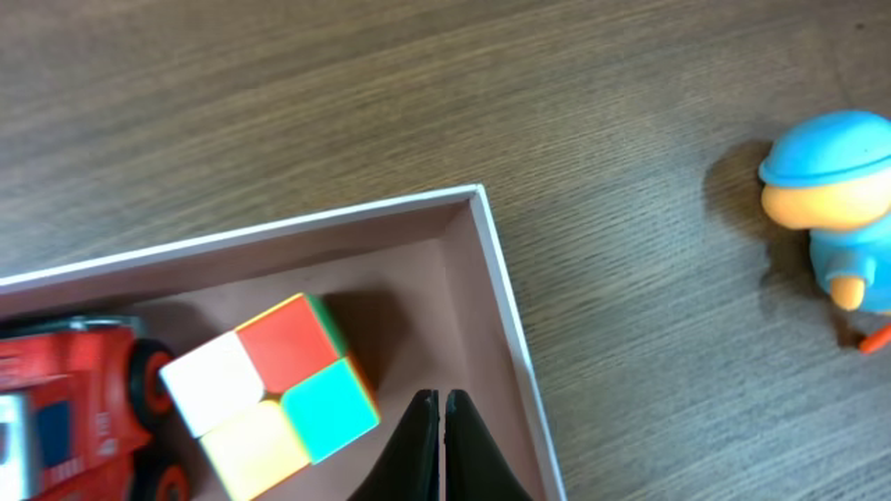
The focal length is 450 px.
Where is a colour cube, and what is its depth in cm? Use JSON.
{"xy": [267, 387], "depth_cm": 14.1}
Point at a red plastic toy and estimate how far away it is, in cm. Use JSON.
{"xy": [85, 398], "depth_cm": 13.8}
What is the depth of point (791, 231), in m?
0.231
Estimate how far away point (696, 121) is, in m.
0.231
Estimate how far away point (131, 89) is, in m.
0.197
